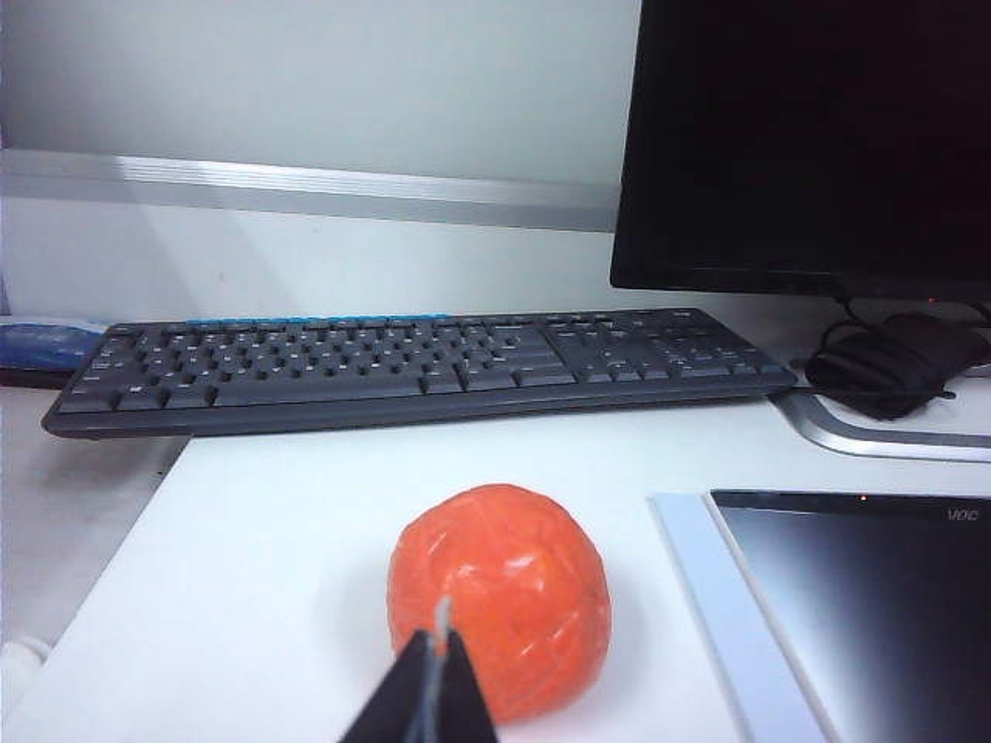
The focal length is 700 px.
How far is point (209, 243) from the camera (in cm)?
56.4
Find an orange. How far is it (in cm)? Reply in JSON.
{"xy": [502, 595], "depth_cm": 21.2}
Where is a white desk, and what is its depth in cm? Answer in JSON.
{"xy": [310, 496], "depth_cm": 34.9}
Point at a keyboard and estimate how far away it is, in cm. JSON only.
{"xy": [418, 362], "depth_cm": 44.9}
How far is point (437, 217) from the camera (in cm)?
58.3
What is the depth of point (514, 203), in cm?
58.8
